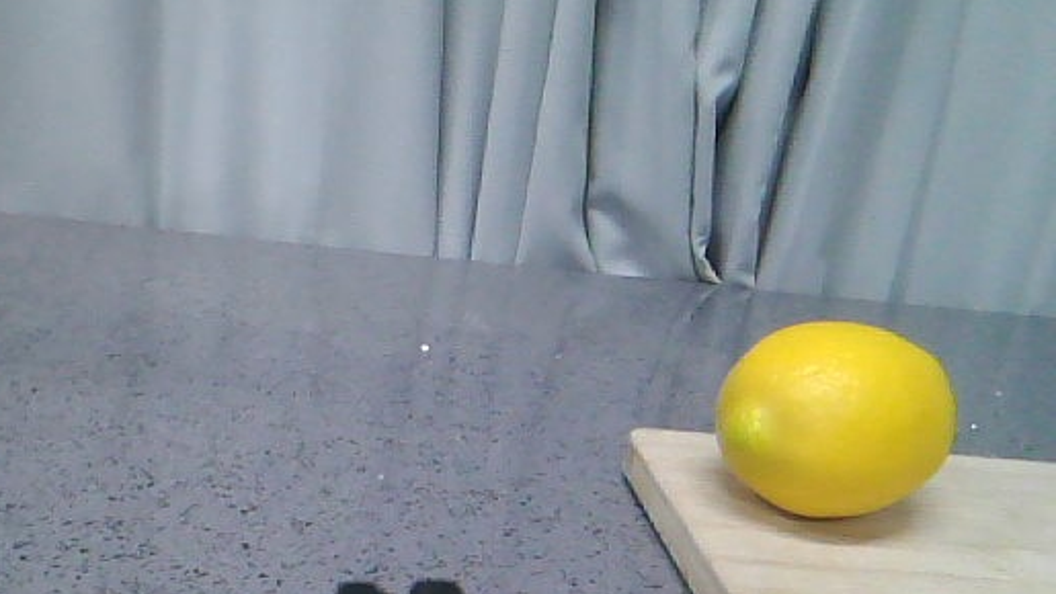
the lemon depth value (centimetres) = 30.9
the lemon grasp width (centimetres) = 7.4
